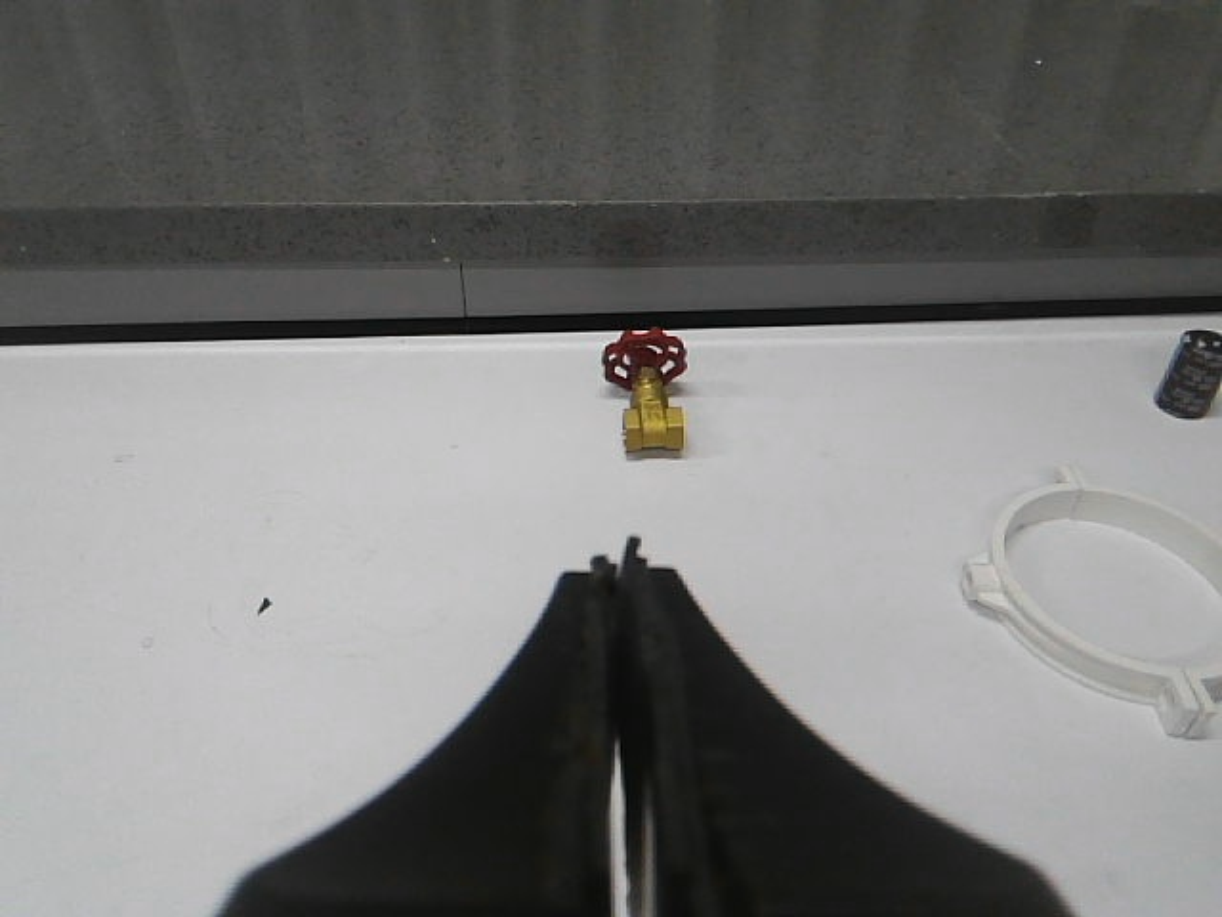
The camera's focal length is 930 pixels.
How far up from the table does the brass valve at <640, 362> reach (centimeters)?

~4.0 centimeters

